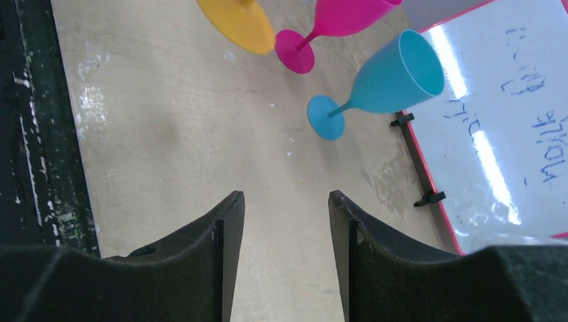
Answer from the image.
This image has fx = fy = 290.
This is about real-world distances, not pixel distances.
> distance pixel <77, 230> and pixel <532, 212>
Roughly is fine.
~64 centimetres
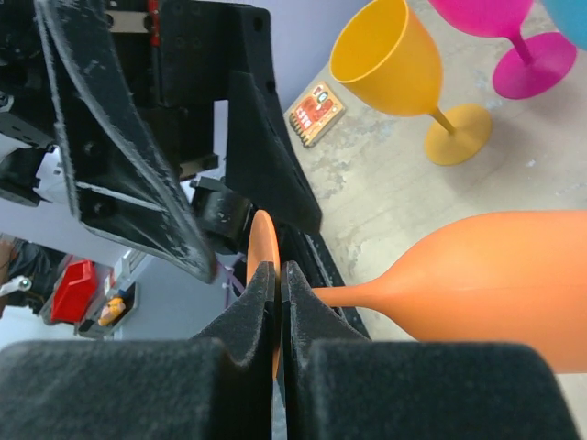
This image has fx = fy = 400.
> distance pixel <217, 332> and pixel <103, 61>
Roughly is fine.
~12 centimetres
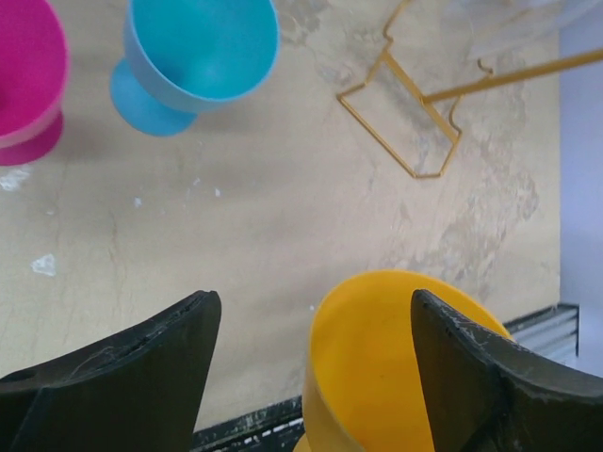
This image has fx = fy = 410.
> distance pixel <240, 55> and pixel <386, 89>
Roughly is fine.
~27 centimetres
